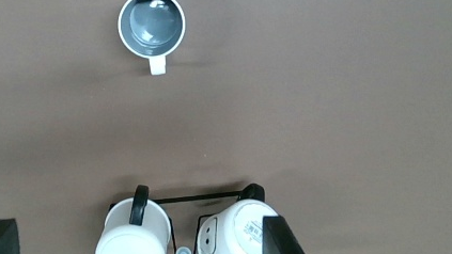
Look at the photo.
tcp to the cup at (150, 18) along the approach axis, how far
A rough figure will do. Write numbers in words.
Answer: Four hundred thirty-nine millimetres.
